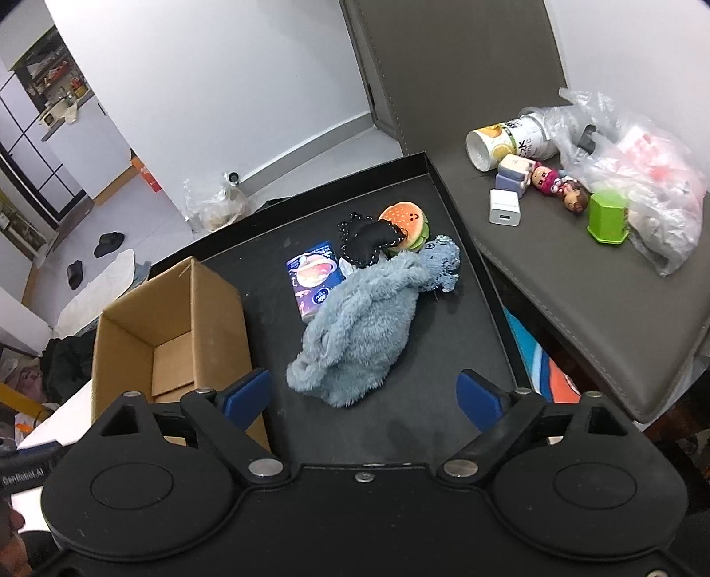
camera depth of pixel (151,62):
0.728 m
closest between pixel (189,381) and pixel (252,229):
pixel (189,381)
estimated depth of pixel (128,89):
0.746 m
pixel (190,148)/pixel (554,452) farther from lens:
pixel (190,148)
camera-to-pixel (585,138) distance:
0.302 m
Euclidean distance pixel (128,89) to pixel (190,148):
0.359 m
